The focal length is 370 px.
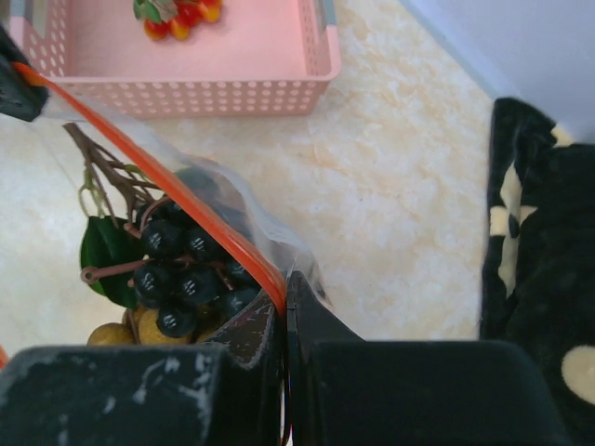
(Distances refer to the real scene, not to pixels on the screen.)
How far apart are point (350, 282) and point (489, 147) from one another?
26.1cm

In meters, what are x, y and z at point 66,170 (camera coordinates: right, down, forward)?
(-0.240, -0.058, 0.375)

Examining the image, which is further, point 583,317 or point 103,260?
point 583,317

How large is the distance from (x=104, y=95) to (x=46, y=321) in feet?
0.723

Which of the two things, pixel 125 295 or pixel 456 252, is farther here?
pixel 456 252

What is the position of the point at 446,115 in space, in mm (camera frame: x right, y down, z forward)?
(193, -143, 467)

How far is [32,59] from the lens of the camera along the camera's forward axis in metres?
0.326

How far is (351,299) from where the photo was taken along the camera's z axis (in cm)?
39.2

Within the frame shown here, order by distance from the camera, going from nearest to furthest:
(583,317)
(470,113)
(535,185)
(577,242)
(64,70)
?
(583,317)
(577,242)
(64,70)
(535,185)
(470,113)

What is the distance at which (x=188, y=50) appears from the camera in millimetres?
425

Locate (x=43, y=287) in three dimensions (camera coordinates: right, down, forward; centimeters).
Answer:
(-24.4, 5.9, 34.6)

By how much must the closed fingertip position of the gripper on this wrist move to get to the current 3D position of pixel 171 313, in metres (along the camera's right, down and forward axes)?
(-0.052, 0.019, 0.012)

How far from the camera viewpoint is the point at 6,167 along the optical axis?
366mm

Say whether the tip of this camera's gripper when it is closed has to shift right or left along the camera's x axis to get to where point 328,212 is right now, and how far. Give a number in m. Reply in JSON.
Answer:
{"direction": "right", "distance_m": 0.039}

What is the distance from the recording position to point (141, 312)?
174mm

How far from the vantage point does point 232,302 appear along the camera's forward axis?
0.162 m

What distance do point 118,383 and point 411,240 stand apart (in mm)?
415

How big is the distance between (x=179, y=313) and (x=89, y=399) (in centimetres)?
13.8

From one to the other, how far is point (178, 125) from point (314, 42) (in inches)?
7.07

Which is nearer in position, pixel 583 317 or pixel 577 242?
pixel 583 317

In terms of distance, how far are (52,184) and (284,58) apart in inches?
11.63

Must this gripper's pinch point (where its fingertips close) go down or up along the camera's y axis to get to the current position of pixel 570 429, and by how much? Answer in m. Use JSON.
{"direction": "down", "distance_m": 0.134}

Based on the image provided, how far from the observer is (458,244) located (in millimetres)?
428

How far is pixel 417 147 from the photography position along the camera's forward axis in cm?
44.9

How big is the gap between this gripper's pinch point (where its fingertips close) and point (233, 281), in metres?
0.031

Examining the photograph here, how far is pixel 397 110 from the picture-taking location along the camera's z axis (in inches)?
18.00

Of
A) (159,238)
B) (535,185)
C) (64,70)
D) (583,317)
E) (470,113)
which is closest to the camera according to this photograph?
(159,238)
